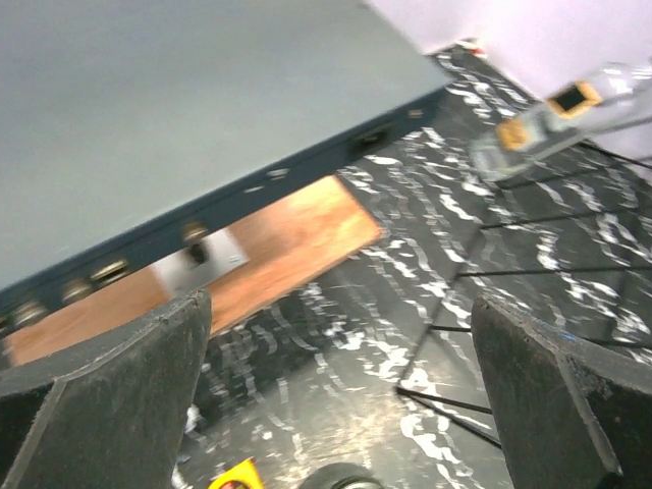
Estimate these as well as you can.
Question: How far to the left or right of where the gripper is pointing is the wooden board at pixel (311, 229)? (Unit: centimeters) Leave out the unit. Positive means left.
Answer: 4.4

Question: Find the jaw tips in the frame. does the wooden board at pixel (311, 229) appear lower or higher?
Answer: higher

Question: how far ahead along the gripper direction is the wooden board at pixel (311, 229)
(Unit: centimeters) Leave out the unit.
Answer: 31.0

